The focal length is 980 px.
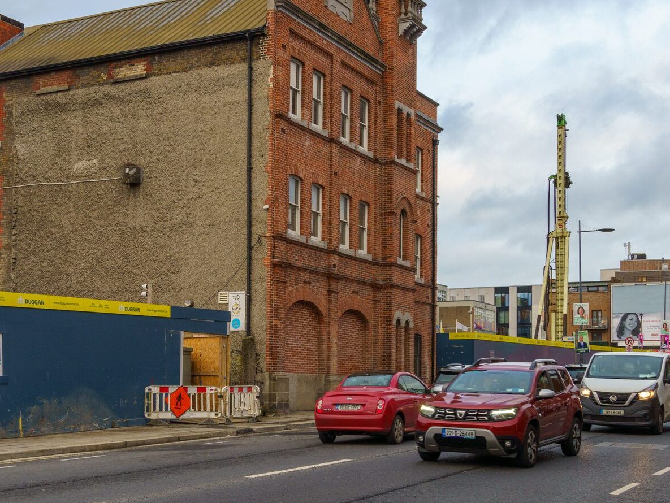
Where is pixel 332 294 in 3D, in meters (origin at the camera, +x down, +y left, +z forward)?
(1.45, 0.10, 33.33)

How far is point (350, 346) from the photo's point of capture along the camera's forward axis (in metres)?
35.1

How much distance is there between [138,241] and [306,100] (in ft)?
23.9

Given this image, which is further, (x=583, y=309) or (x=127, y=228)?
(x=583, y=309)

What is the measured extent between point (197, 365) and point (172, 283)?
442cm

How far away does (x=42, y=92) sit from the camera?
34.9 meters

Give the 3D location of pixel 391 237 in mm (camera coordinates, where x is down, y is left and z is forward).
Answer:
(-518, -2113, 36714)

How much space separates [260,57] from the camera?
3083 cm

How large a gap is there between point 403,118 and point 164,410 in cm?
1814

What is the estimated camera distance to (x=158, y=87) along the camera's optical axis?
3275 cm

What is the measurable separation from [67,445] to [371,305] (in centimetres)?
1900

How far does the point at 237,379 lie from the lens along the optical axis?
97.1 ft

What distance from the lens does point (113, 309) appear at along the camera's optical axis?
23553 mm

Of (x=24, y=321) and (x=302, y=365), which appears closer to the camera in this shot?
(x=24, y=321)

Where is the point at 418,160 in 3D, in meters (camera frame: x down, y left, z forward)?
(-4.14, -3.79, 44.76)

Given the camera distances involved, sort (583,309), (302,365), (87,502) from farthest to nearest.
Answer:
1. (583,309)
2. (302,365)
3. (87,502)

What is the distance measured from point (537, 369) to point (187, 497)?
7.03 m

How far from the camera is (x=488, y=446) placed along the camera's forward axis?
47.3 feet

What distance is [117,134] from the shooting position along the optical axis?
33.4 m

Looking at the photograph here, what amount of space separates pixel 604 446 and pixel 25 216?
913 inches

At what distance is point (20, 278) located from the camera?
3477cm

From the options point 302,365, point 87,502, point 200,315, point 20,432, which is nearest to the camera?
point 87,502

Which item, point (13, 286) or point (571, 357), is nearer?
point (13, 286)
